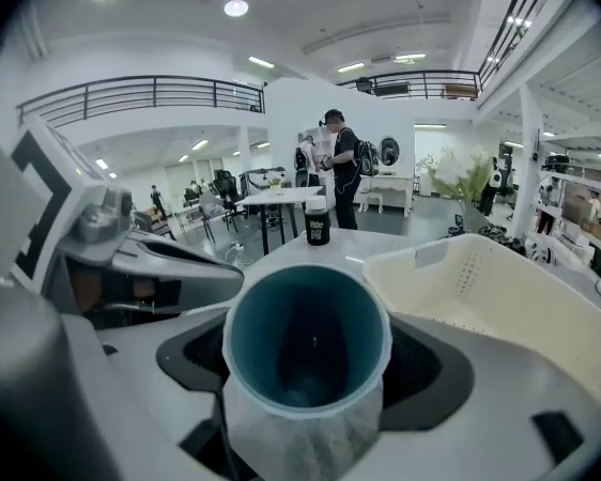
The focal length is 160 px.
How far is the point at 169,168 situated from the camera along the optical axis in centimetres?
388.0

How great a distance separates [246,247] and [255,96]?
4.606m

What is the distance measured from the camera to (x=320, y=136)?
329.6 cm

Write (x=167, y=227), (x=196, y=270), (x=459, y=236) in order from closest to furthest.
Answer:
(x=196, y=270), (x=459, y=236), (x=167, y=227)

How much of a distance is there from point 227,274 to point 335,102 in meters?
4.191

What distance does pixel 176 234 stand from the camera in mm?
3348

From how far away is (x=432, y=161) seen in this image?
0.816 feet

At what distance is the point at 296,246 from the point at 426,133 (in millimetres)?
5416

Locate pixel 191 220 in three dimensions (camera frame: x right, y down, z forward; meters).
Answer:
(-2.689, -0.466, 3.599)

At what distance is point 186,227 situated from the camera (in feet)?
11.517

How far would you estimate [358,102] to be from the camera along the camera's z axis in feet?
8.519

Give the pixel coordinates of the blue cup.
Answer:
(305,352)

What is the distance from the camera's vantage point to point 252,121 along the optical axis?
387.1 centimetres

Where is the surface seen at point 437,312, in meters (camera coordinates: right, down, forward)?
(0.250, 0.137, 0.226)

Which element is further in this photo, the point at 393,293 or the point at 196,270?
the point at 393,293

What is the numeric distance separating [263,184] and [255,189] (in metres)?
0.239

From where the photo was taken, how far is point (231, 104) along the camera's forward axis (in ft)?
11.152

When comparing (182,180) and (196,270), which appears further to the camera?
(182,180)
